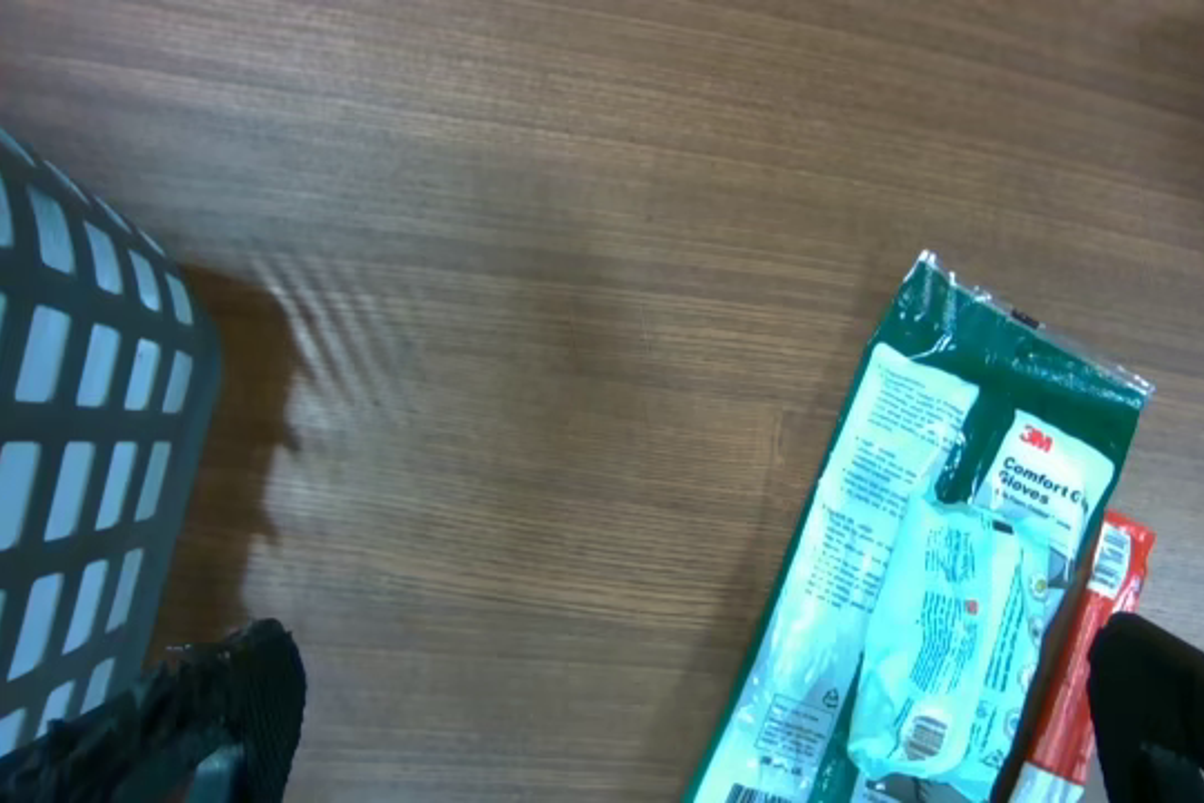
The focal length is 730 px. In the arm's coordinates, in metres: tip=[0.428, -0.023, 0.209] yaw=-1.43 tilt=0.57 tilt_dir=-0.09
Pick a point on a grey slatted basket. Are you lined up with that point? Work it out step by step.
Grey slatted basket: pixel (110, 344)
Where the gripper would land: (635, 532)
Error right in the image ≈ -0.154 m
Error up in the image ≈ 0.060 m
Image right, in the arm's axes = (cos(yaw), sin(yaw)) = (cos(-1.43), sin(-1.43)) = (0.140, -0.990)
Image up, in the arm's axes = (-sin(yaw), cos(yaw)) = (0.990, 0.140)
Move = error right × image right + error up × image up = -0.154 × (0.140, -0.990) + 0.060 × (0.990, 0.140) = (0.038, 0.161) m
Target = tip + move = (0.428, -0.023) + (0.038, 0.161) = (0.466, 0.138) m
Distance to move = √(0.038² + 0.161²) = 0.165 m
Lined up (within 0.02 m)? 0.165 ≥ 0.02, so no
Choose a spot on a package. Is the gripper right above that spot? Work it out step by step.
Package: pixel (966, 369)
Where the gripper would land: (635, 532)
Error right in the image ≈ 0.147 m
Error up in the image ≈ 0.073 m
Image right, in the arm's axes = (cos(yaw), sin(yaw)) = (cos(-1.43), sin(-1.43)) = (0.140, -0.990)
Image up, in the arm's axes = (-sin(yaw), cos(yaw)) = (0.990, 0.140)
Move = error right × image right + error up × image up = 0.147 × (0.140, -0.990) + 0.073 × (0.990, 0.140) = (0.093, -0.135) m
Target = tip + move = (0.428, -0.023) + (0.093, -0.135) = (0.521, -0.158) m
Distance to move = √(0.093² + (-0.135)²) = 0.164 m
Lined up (within 0.02 m)? 0.164 ≥ 0.02, so no
